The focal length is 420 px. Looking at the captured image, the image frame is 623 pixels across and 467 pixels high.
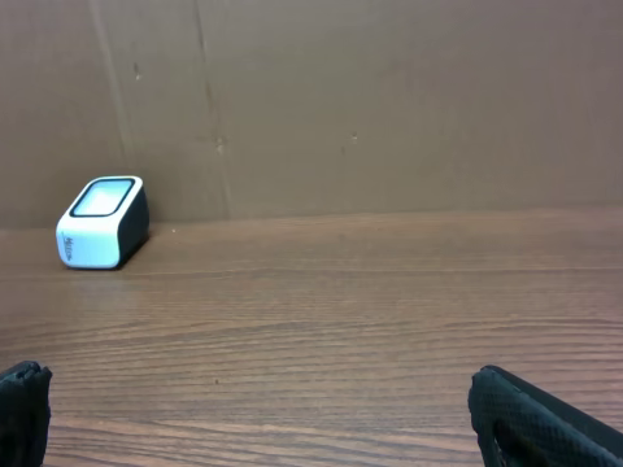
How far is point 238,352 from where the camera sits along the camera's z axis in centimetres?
37.7

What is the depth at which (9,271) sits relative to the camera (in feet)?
1.75

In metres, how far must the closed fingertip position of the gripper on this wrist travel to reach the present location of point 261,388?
0.26

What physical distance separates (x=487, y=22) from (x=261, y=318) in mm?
446

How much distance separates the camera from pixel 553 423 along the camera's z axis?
0.248 feet

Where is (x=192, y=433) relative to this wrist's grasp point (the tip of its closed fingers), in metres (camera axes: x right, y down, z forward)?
(-0.077, 0.112, 0.205)

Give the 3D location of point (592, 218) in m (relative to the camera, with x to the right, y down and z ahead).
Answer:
(0.364, -0.020, 0.583)

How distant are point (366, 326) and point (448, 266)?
144 mm

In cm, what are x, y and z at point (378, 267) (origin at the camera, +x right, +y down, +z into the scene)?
(7.6, 4.0, 49.8)

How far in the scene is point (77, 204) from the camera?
0.54 meters

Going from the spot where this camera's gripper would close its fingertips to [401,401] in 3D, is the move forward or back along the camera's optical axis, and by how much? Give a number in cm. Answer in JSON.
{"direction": "forward", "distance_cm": 22.7}

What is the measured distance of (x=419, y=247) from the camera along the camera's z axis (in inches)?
21.11

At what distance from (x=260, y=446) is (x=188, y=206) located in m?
0.43

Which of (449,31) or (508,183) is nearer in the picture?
(449,31)

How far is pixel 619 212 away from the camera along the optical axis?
600 mm

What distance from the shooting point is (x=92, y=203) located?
0.54 metres

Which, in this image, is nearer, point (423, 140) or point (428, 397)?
point (428, 397)

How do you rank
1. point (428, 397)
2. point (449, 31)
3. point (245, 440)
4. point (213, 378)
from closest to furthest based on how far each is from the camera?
point (245, 440) < point (428, 397) < point (213, 378) < point (449, 31)

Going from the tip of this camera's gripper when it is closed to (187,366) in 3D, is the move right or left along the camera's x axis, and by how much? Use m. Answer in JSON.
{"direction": "left", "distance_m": 0.099}

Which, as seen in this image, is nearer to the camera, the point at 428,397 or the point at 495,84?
the point at 428,397

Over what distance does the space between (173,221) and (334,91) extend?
316 millimetres

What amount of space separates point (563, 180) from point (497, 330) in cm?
32.7

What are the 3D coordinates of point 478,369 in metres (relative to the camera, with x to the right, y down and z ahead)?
(0.132, 0.108, 0.349)

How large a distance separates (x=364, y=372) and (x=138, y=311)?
0.25 meters

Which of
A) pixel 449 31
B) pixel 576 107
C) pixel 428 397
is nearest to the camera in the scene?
pixel 428 397

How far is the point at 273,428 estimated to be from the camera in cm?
30.2

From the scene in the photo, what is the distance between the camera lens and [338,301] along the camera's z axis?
1.442 ft
